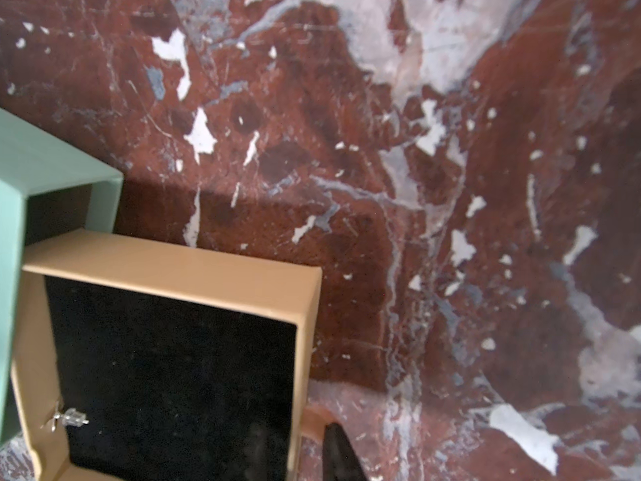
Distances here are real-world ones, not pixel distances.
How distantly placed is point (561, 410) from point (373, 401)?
0.180 ft

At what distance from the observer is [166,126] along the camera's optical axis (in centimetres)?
10.1

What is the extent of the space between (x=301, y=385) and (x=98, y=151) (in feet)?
0.315

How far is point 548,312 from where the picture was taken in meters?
0.099

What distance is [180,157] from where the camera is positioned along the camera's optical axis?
103 mm

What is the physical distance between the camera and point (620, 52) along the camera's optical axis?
82 mm

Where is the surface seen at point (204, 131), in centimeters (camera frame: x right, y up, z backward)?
(-3.6, 3.1, -10.0)

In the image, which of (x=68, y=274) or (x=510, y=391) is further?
(x=510, y=391)

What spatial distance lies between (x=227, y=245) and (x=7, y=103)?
90 millimetres

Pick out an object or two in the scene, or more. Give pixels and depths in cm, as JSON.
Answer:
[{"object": "tiny silvery earring", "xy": [67, 418], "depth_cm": 10.8}]

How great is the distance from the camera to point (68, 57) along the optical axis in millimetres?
100

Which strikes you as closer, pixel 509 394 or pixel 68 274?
pixel 68 274

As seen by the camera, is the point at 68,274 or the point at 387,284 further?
the point at 387,284

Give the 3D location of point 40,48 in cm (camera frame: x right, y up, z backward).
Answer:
(-9.1, 5.8, -10.0)

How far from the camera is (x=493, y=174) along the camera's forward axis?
0.092 metres

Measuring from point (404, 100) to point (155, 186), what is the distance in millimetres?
80

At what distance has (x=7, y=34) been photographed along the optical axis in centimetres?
10.1

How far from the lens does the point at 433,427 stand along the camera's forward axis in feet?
0.374
